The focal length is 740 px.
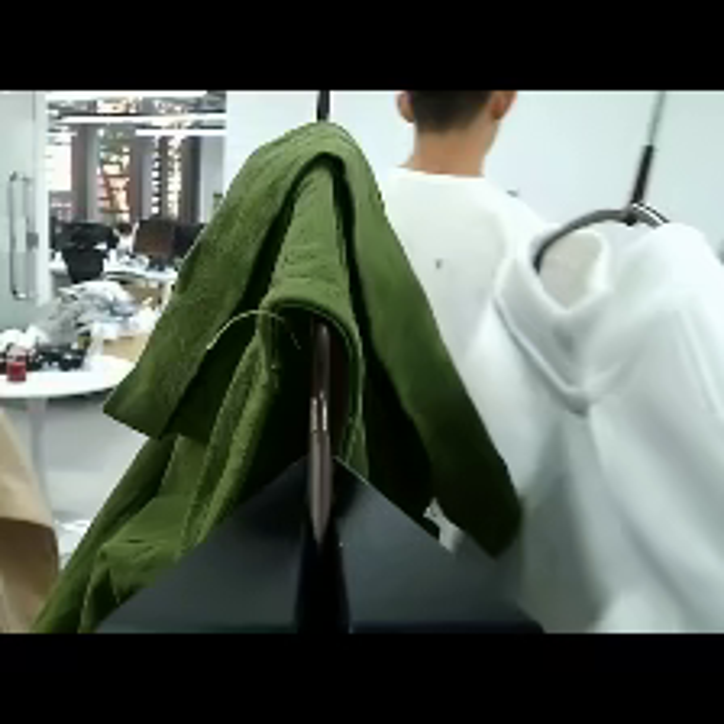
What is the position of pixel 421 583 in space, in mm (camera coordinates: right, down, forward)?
(15, 25, 102)

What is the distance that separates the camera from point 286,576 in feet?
0.364

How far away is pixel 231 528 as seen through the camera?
128mm

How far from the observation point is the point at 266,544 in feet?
0.389

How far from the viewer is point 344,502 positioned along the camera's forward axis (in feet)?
0.429

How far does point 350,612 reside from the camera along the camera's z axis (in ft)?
0.320

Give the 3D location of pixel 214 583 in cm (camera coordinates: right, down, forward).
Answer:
(-1.4, 2.7, 10.8)

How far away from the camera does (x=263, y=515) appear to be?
0.128 m

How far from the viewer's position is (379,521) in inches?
4.79

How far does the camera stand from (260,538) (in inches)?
4.74

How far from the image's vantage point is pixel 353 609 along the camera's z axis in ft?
0.320
